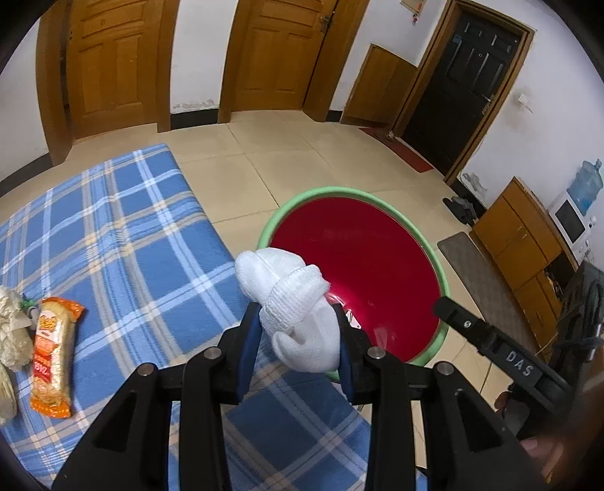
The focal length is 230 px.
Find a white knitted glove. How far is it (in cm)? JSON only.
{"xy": [298, 319], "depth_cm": 9.8}
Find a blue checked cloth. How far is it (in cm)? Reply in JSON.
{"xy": [122, 239], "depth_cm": 17.1}
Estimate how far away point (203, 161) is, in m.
1.151
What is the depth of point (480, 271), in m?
1.180
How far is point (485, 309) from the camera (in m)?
0.984
